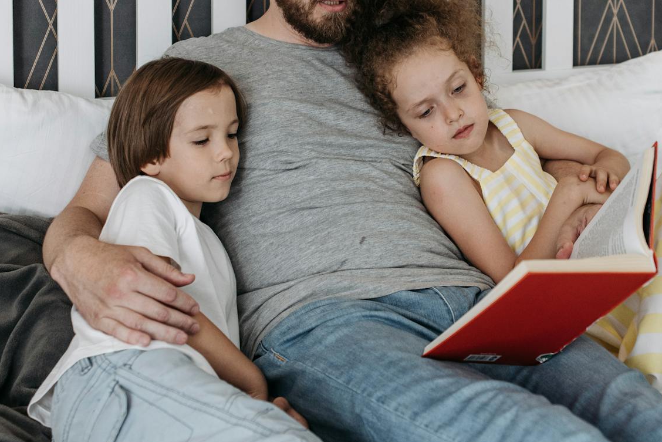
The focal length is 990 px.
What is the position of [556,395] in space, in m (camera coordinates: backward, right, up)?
(-1.18, 0.27, -0.21)

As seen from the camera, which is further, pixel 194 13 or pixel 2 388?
pixel 194 13

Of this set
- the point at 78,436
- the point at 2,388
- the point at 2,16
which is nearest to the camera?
the point at 78,436

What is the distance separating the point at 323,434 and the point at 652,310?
0.45m

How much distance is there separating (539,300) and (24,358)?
0.72 metres

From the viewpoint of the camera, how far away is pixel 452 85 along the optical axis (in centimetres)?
145

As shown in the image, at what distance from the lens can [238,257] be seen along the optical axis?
1.46 m

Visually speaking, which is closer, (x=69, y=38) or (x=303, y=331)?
(x=303, y=331)

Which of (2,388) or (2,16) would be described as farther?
(2,16)

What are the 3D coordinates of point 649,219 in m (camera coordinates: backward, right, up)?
(-1.12, 0.37, 0.00)

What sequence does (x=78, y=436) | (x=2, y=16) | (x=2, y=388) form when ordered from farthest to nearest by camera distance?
(x=2, y=16) → (x=2, y=388) → (x=78, y=436)

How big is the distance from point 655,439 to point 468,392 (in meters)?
0.20

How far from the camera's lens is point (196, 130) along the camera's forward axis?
138 cm

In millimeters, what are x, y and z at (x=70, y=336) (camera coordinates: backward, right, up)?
(-1368, -348, -154)

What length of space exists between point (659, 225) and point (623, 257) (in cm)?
32

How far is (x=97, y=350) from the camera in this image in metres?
1.15

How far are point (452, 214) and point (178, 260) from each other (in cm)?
41

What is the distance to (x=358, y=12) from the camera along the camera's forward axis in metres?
1.58

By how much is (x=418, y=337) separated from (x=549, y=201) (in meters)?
0.32

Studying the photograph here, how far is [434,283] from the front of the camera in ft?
4.41

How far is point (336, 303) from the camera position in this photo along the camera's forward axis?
130 centimetres

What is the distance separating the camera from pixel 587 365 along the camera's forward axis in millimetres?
1183

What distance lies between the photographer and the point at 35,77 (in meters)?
1.81
